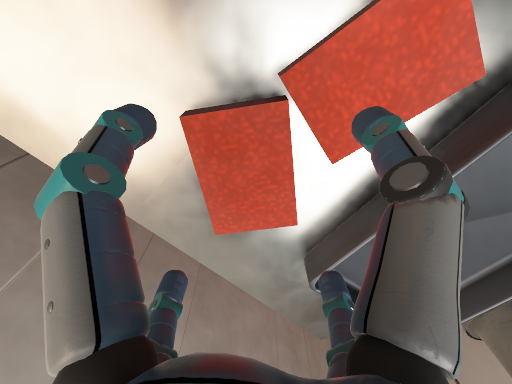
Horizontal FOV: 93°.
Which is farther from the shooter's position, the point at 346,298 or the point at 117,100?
the point at 117,100

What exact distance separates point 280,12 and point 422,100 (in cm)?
10.2

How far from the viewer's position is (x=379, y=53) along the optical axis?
0.450 feet

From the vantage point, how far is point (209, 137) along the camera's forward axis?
162 millimetres

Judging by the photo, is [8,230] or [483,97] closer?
[483,97]

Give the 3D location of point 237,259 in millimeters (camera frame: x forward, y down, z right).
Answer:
(247, 69, -19)

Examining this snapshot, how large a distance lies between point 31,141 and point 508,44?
0.33m

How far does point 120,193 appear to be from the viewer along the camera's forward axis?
60 millimetres

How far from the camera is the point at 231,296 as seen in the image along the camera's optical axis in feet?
4.41

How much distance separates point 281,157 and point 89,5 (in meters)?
0.14

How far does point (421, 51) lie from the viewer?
13.7 centimetres

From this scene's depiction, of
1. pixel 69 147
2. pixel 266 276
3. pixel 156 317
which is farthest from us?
pixel 266 276

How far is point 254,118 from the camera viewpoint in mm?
156

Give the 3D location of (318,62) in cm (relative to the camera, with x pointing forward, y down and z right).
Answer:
(13.9, -7.5, 3.6)

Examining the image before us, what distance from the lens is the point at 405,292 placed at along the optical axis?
4.3 centimetres

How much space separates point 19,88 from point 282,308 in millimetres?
310

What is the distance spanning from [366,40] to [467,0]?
2.02 inches

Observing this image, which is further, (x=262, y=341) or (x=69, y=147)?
(x=262, y=341)

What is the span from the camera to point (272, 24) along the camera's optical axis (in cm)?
14.5

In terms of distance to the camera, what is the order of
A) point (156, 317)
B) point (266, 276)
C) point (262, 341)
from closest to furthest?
point (156, 317), point (266, 276), point (262, 341)

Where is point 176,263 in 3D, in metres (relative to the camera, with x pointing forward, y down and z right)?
(1.201, 0.355, -0.394)

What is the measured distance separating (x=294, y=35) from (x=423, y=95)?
0.287ft

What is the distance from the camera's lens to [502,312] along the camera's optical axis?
38.6 cm
